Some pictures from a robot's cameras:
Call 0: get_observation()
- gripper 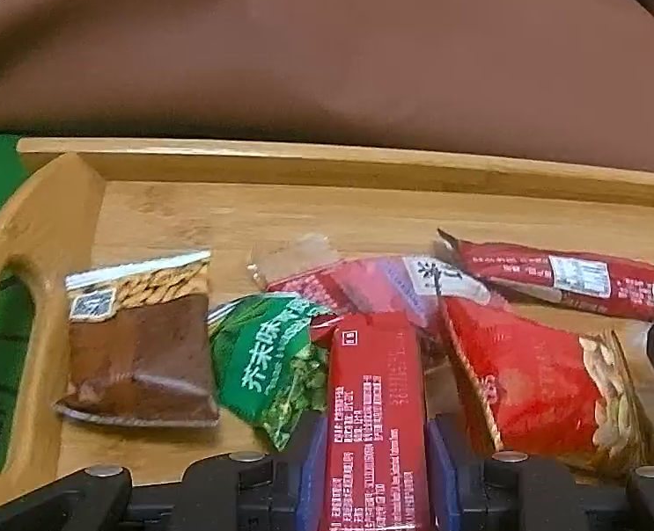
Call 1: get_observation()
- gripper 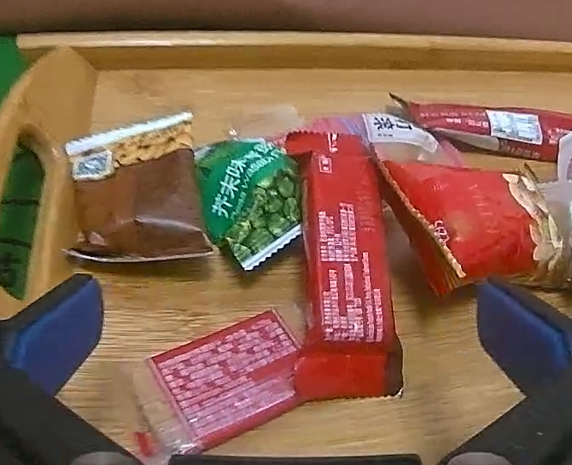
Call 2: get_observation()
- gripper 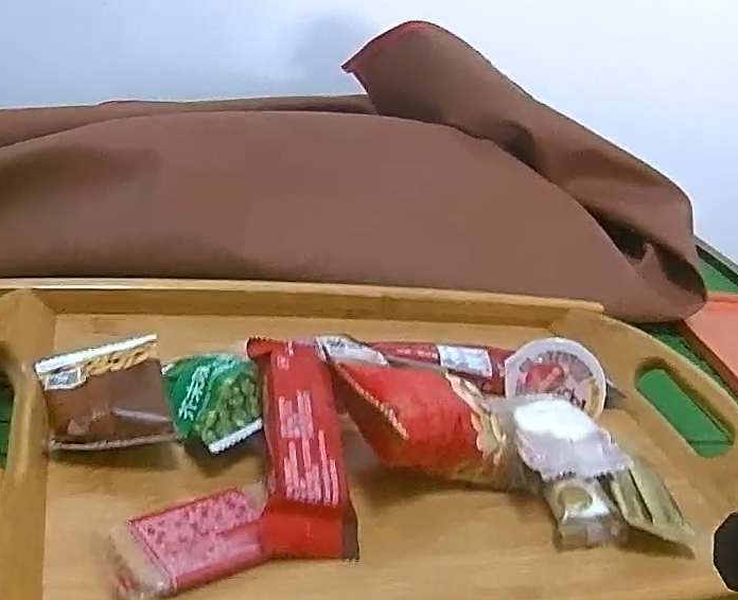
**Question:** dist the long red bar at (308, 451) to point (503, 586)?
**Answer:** About 87 mm, straight-line.

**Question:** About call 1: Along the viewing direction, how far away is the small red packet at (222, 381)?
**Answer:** Depth: 197 mm.

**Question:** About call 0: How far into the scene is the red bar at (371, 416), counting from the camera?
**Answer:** It's about 157 mm away.

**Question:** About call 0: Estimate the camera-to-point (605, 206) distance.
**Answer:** Close to 328 mm.

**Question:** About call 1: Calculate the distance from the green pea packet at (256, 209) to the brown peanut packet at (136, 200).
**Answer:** 44 mm

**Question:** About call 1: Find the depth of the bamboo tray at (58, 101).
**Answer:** 271 mm, roughly.

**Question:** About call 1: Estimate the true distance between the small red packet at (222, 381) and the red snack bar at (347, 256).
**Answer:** Somewhere around 57 mm.

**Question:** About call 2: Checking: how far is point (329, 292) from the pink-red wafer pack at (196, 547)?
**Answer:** It's about 213 mm.

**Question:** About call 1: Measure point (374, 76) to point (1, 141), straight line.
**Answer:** I'd say 196 mm.

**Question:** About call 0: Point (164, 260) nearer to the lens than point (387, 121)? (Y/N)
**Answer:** Y

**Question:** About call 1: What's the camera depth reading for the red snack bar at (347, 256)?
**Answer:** 209 mm.

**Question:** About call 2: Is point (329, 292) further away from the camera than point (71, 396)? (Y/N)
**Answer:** Y

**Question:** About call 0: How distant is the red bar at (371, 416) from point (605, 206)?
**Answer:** I get 231 mm.

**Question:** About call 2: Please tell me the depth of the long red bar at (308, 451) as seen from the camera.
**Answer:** About 278 mm.

